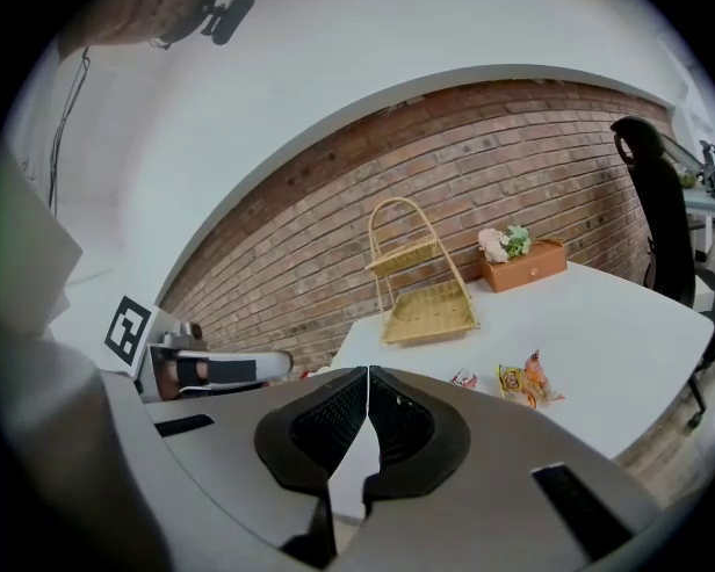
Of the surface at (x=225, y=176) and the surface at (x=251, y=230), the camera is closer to the surface at (x=225, y=176).
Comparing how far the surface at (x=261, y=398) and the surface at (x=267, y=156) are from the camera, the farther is the surface at (x=267, y=156).
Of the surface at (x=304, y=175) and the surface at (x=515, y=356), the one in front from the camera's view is the surface at (x=515, y=356).
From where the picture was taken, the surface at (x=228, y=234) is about 78.7cm away.
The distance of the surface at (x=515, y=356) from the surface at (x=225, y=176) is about 101.4cm.
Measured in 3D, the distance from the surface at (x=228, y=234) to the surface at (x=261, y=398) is 100.9cm.
